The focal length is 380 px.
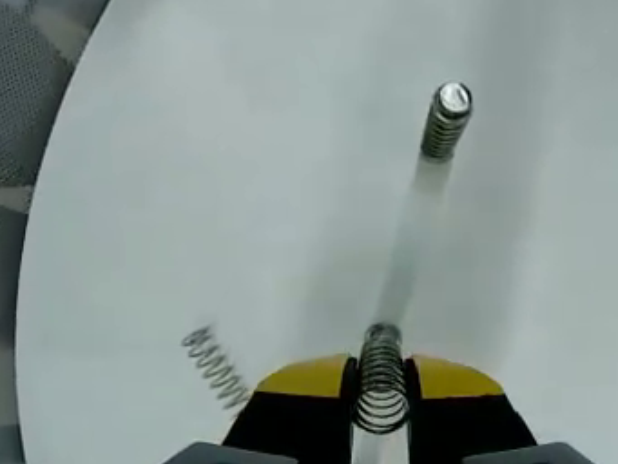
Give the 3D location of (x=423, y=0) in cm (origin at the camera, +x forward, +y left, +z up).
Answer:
(18.2, -6.1, 13.1)

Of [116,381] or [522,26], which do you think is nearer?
[522,26]

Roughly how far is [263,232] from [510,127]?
13.4 centimetres

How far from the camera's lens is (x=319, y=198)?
18.4 cm

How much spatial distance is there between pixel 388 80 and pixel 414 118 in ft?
0.081

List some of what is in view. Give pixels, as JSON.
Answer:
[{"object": "held spring", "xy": [381, 403]}]

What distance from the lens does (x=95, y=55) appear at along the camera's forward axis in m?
0.228

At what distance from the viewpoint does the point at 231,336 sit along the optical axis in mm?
187

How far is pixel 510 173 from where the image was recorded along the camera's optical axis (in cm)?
16.6

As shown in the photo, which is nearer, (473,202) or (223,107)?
(473,202)

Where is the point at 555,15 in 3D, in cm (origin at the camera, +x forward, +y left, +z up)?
(16.5, -14.2, 12.7)

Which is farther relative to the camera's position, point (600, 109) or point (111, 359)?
point (111, 359)

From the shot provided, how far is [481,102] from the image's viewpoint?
0.171 metres

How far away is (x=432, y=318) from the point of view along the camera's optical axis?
0.552 ft

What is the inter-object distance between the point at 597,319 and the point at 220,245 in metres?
0.196

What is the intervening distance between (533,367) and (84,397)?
0.869 feet

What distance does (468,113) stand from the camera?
0.118 metres

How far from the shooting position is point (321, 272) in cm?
18.0
